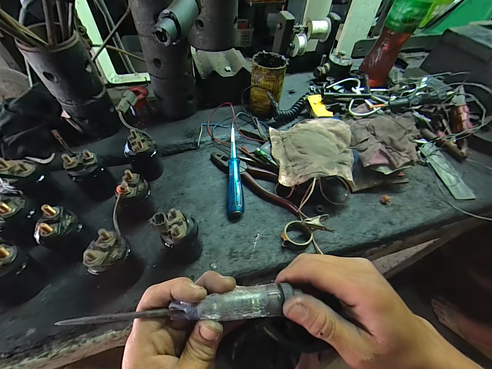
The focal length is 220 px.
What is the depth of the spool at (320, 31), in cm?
59.3
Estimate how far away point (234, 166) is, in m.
0.395
